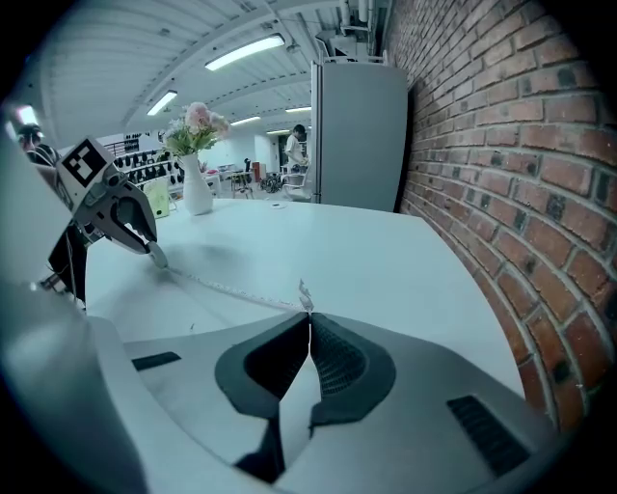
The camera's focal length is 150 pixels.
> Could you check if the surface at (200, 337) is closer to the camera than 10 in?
Yes.
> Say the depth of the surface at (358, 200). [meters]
0.884 m.
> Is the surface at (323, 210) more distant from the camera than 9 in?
Yes.
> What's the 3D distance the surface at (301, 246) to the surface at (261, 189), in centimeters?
426.2 cm.
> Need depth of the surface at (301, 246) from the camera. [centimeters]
25.9 cm.
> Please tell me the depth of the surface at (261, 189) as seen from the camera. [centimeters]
398.8 cm.
